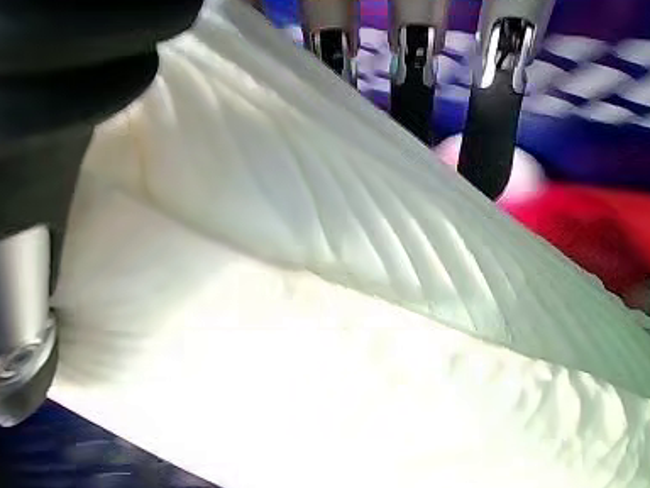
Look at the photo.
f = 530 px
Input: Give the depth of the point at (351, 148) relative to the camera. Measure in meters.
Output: about 0.104 meters
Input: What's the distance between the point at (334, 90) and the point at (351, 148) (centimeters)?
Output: about 1.2 centimeters
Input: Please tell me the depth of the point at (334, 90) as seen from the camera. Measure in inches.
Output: about 4.2 inches
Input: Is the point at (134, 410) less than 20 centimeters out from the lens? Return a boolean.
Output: true
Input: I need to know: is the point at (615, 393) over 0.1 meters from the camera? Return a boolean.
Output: true
